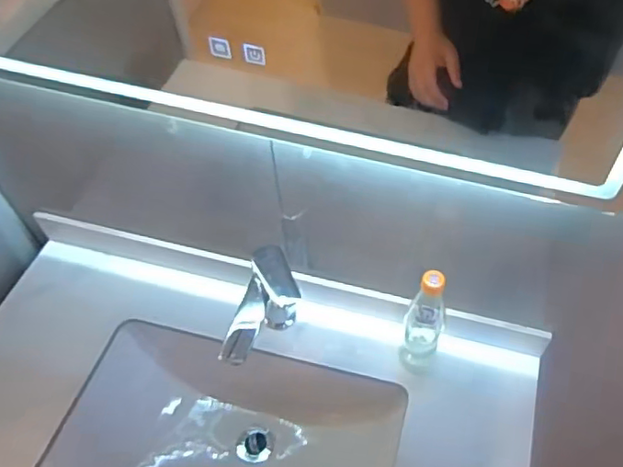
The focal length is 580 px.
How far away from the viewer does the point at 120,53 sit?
113.4cm

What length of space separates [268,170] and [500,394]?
0.444 metres

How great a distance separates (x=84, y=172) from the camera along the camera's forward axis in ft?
3.006

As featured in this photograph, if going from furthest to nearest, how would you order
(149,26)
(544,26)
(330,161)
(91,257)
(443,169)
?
1. (149,26)
2. (91,257)
3. (544,26)
4. (330,161)
5. (443,169)

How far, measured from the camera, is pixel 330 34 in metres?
2.527

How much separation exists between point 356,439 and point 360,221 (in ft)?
0.974

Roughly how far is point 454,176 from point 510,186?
0.060m

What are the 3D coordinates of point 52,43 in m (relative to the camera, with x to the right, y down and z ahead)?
(-0.382, -0.290, 0.963)

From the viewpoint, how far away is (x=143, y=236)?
0.997 metres

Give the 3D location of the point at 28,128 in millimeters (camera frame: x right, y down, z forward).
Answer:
(-372, -143, 858)

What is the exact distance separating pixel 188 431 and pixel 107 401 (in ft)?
0.396

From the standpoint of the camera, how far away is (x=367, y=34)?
8.128ft

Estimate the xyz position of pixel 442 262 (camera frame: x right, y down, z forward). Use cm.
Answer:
(17.6, 3.8, 74.6)

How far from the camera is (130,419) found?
0.860m

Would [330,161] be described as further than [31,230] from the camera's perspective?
No

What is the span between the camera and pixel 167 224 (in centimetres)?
96.0

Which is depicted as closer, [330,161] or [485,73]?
[330,161]

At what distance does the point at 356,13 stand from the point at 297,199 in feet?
6.208

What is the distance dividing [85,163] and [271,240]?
290 millimetres

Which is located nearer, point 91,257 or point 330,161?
point 330,161

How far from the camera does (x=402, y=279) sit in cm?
80.5

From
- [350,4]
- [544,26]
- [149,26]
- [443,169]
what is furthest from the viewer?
[350,4]

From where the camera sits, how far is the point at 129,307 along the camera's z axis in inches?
35.70
